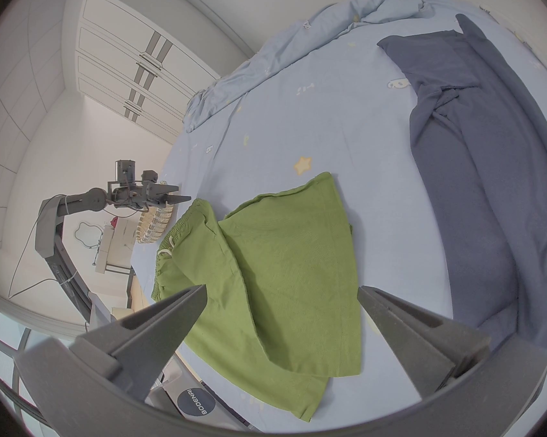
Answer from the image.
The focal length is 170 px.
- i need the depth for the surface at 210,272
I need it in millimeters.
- Around 282 mm
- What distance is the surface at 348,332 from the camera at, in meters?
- Around 0.149 m
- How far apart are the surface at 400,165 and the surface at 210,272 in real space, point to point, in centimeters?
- Around 33.4 cm
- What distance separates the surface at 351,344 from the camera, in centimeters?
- Around 14.2 cm
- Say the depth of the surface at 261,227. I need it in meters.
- Around 0.244 m
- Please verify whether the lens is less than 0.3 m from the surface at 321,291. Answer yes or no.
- Yes
